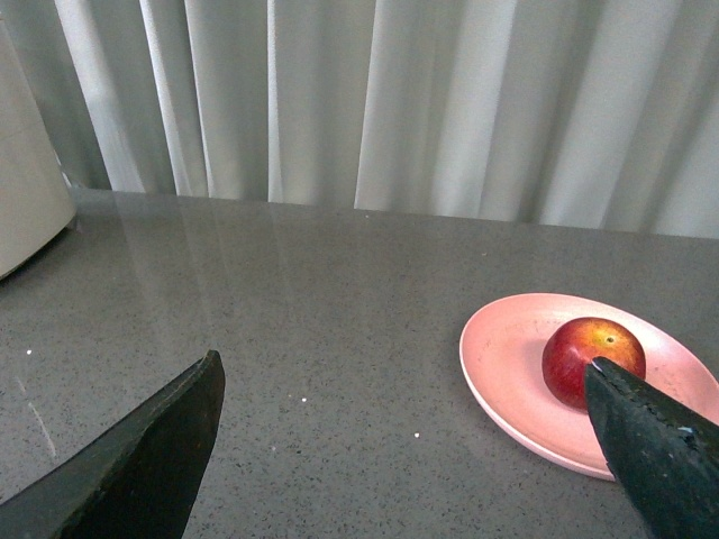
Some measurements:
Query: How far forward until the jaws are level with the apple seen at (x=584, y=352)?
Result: 208 millimeters
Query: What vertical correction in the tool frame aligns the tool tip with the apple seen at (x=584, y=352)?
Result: down 168 millimeters
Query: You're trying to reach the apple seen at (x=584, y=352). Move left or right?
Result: right
